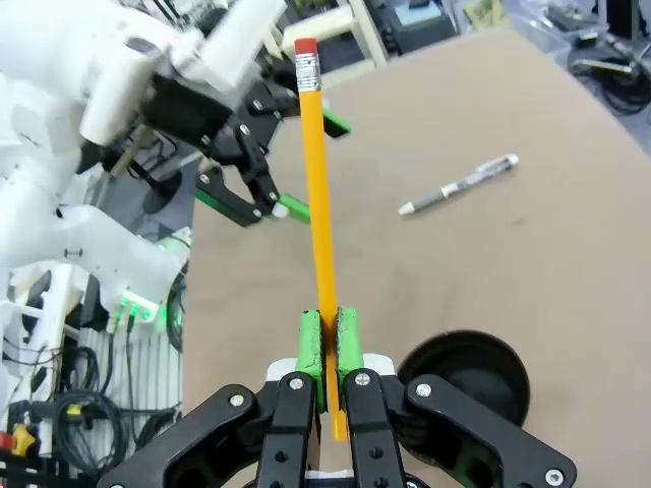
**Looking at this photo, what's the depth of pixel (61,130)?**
25.0 cm

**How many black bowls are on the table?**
Just one.

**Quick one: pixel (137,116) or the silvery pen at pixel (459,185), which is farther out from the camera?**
The silvery pen at pixel (459,185)

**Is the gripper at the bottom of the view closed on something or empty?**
It is closed around a yellow pencil.

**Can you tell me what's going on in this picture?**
A black gripper with green fingertips holds a yellow pencil over a tan table with a pen and a black bowl on it, while a white robot arm with another gripper is at the left.

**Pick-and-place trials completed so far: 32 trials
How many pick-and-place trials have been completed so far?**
So far, 32 trials have been completed.

